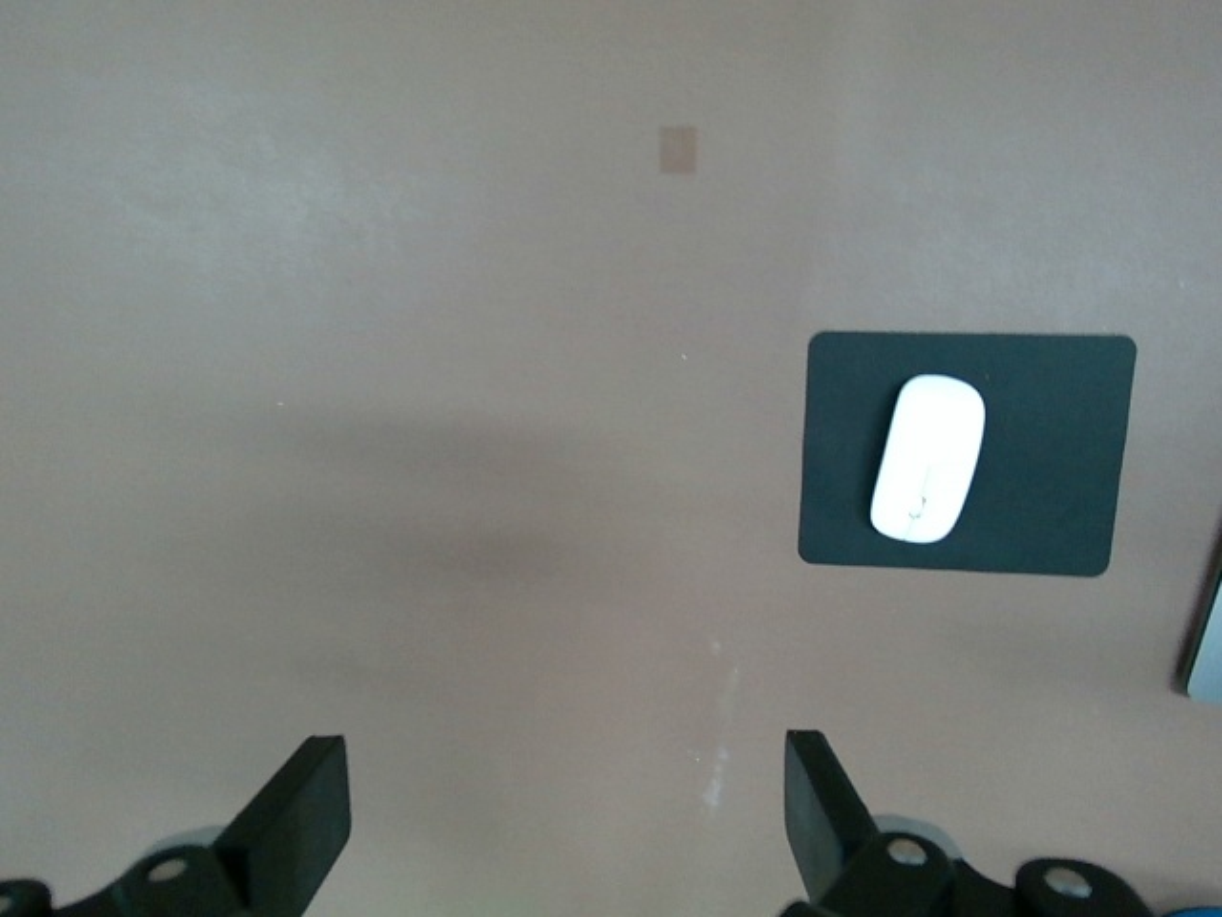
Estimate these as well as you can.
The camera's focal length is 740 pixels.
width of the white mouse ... 0.059 meters.
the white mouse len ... 0.112 meters.
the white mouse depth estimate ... 0.481 meters.
